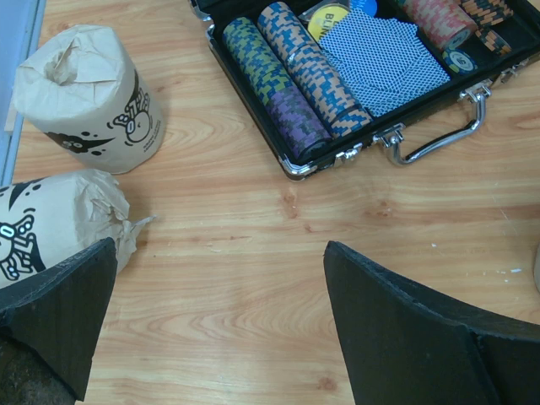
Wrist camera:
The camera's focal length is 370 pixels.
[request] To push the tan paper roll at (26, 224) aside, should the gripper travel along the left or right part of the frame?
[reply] left
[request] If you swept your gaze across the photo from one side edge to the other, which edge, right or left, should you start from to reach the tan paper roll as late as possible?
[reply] right
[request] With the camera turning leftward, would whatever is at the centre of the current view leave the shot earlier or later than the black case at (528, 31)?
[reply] later
